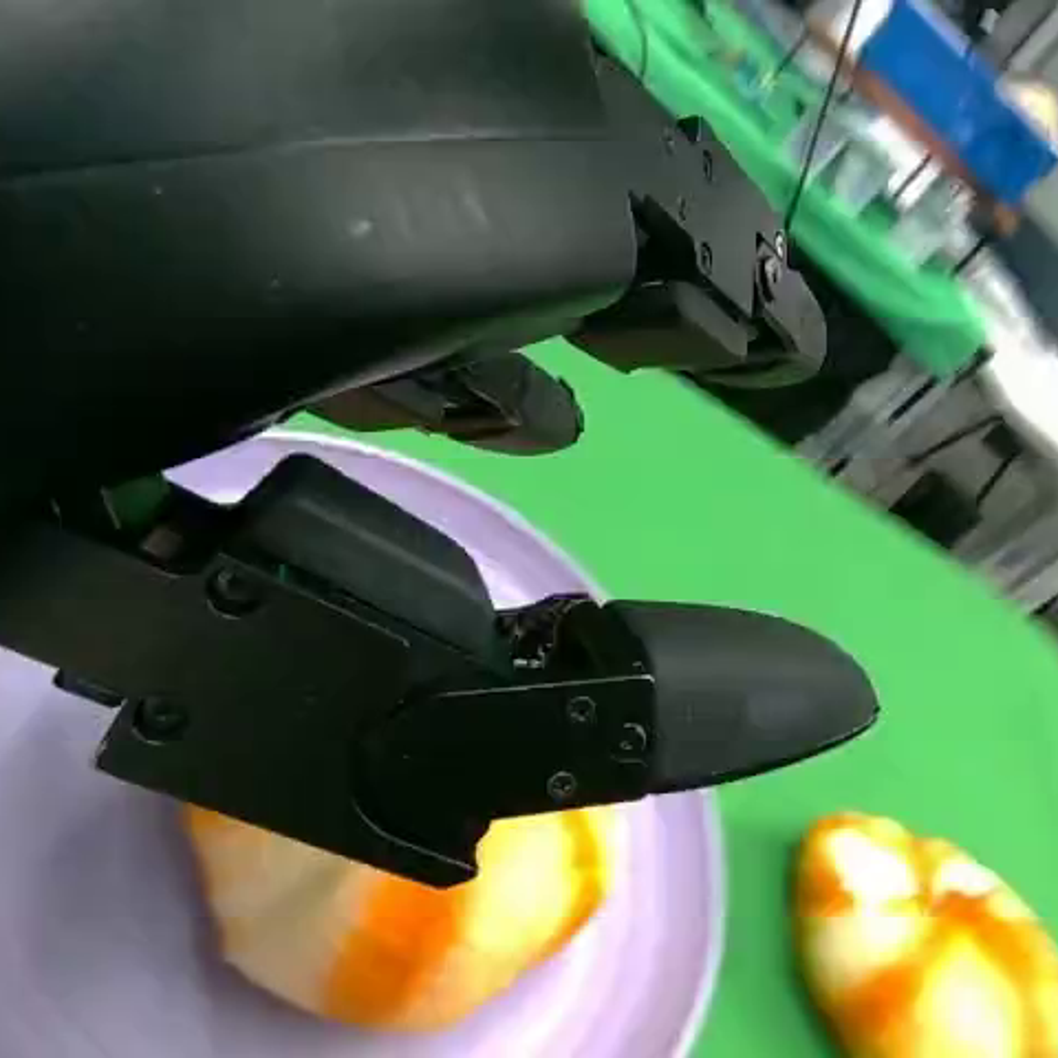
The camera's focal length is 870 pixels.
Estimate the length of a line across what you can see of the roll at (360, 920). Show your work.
Real size: about 7.6 cm
Edge pixels: (214, 920), (587, 920)
Size in the image = 587 - 214 = 373 px
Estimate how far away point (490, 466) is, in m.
0.35
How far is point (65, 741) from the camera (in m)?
0.18
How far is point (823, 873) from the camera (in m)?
0.28
